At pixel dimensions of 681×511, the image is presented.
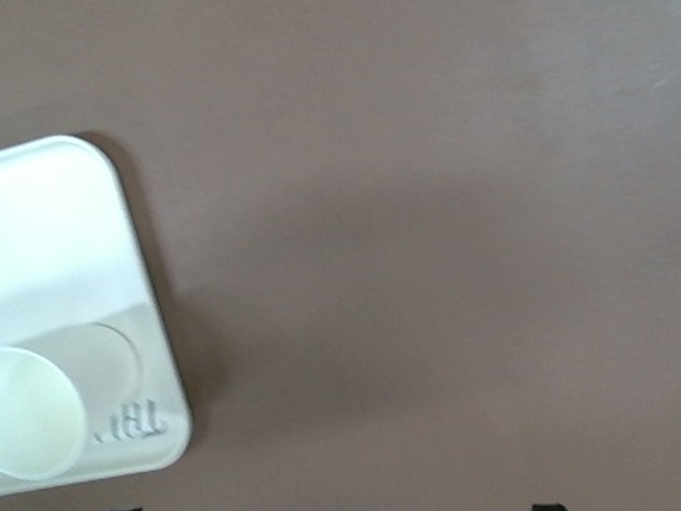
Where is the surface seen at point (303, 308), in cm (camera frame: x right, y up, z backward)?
(-2.2, -3.2, -40.5)

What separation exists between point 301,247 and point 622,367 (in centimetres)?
20.2

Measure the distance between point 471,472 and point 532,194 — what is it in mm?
175

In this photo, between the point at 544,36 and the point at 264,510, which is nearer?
the point at 544,36

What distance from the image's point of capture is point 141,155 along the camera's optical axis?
1.340 ft

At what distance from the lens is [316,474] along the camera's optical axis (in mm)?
421

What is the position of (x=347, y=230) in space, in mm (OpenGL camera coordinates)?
(4, 15, -391)

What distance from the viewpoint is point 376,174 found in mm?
382

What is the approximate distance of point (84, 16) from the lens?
401 mm

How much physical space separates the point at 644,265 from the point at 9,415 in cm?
36.4

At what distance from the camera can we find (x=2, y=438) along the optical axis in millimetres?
371

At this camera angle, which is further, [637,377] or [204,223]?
[204,223]

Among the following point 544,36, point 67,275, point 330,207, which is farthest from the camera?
point 67,275

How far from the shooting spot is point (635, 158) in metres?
0.35

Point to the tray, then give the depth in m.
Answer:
(22,224), 0.427 m

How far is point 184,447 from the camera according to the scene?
1.411 feet

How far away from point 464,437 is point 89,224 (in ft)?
0.88

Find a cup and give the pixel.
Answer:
[22, 411]

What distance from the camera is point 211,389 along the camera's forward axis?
426 millimetres
